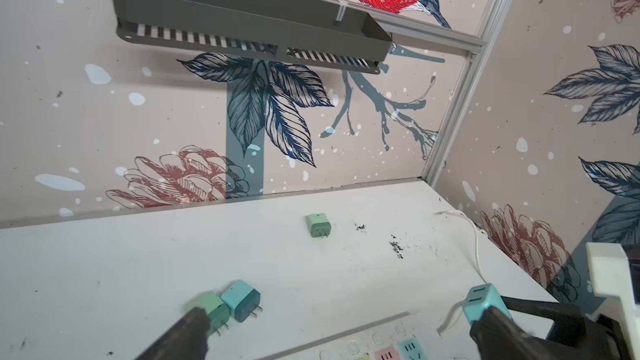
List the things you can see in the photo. White table, small charger plugs, socket strip, cable, floral wallpaper, grey overhead tray
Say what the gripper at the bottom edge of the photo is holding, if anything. Nothing held between its fingers
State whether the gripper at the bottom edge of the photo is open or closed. Open
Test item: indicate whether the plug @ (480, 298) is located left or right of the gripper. right
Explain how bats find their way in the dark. Most bats use echolocation, making high-pitched calls and listening for the echoes.
